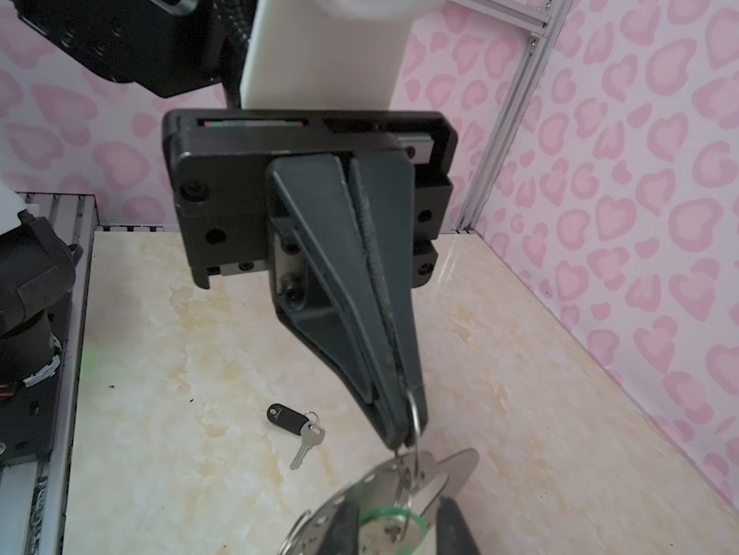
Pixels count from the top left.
Can you tell me which is farther away, point <550, 546> or point <678, 119>? point <678, 119>
What's the camera depth reading for point <590, 388> in inches? Number only. 23.9
i need the depth for point <59, 489>
Report lengths in inches. Number only. 13.7
If you measured straight from point <590, 388> to point <632, 385> with a ruler, what would you get in inches? Number only. 3.6
In this image, which is closer: point <246, 354> or point <105, 530>? point <105, 530>
Could you work out the distance between point <105, 530> and point <678, 119> in inches? Number only. 32.2
